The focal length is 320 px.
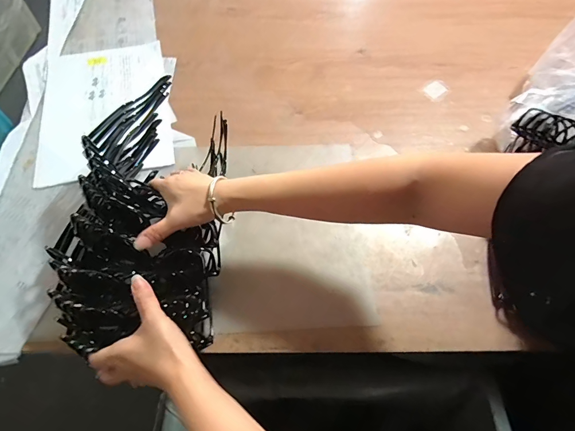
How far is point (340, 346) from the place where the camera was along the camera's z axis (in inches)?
16.29

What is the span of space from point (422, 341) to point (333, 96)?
0.426 metres

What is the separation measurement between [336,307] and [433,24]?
25.11 inches

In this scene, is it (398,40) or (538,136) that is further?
(398,40)

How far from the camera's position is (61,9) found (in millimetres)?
692

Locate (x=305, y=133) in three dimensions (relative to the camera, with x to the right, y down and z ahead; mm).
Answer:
(31, -142, 555)

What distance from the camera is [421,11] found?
70.4 cm

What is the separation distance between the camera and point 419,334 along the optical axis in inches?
16.69

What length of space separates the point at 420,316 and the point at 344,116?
0.346 metres

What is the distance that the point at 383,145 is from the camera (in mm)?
553

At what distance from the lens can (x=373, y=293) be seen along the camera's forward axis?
0.447m

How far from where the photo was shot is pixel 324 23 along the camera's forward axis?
27.24 inches

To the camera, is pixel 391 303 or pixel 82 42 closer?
pixel 391 303

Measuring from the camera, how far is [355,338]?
0.415m

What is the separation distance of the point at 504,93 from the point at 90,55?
0.794 metres

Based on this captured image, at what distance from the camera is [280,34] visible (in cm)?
66.6

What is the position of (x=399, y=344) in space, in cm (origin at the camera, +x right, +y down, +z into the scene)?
(14.5, 16.8, 41.7)

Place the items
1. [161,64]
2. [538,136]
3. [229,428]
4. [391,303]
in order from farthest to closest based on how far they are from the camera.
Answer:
[161,64] → [538,136] → [391,303] → [229,428]

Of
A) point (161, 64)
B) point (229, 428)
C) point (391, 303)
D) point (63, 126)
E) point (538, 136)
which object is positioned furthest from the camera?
point (161, 64)

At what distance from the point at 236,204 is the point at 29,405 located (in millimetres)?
1547

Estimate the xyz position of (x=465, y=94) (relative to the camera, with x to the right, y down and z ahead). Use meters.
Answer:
(0.334, -0.226, 0.604)

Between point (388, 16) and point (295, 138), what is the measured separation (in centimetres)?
38.9

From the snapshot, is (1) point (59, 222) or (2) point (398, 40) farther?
(2) point (398, 40)
